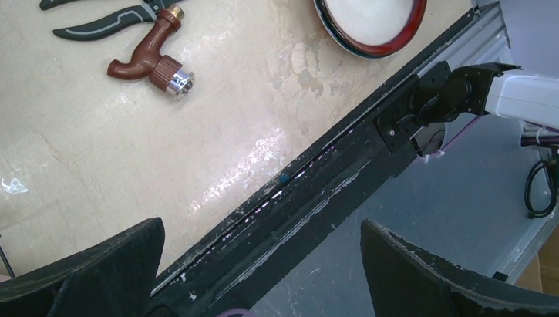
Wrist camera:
At what distance from the camera does pixel (x=456, y=281) appear? Use a full sentence.
=> The camera is separated from pixel (x=456, y=281) by 3.1 inches.
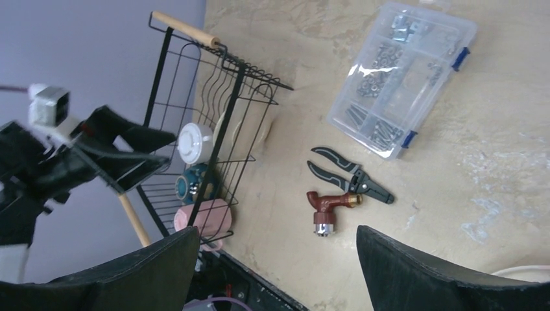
At what distance from the camera does pixel (x=74, y=16) appear? Use a full sentence.
=> The camera is separated from pixel (x=74, y=16) by 24.8 inches.
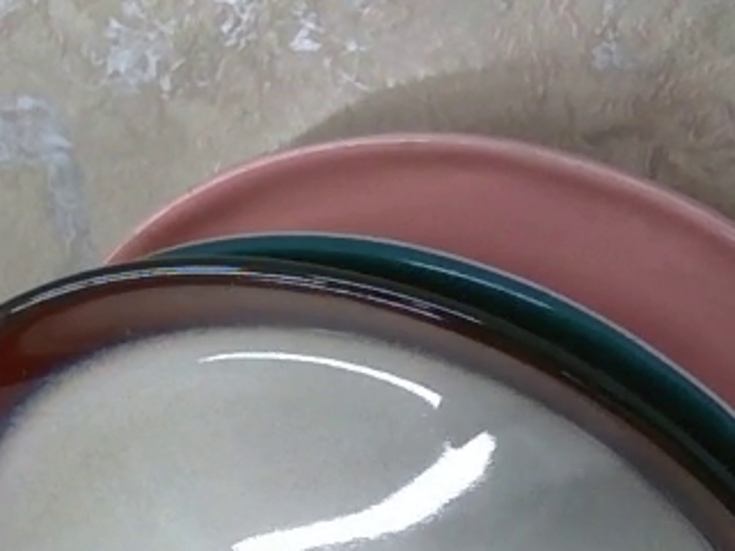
At what distance from the camera does pixel (x=605, y=120) appear? Use a full sentence.
=> The camera is separated from pixel (x=605, y=120) by 7.4 inches.
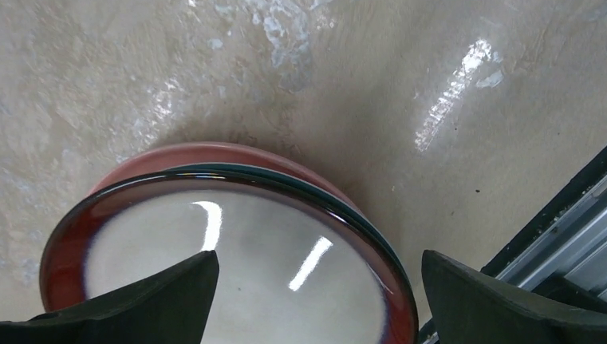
At what distance from the camera does pixel (x=337, y=318) appear? Use a full sentence.
=> The camera is separated from pixel (x=337, y=318) by 7.8 inches.
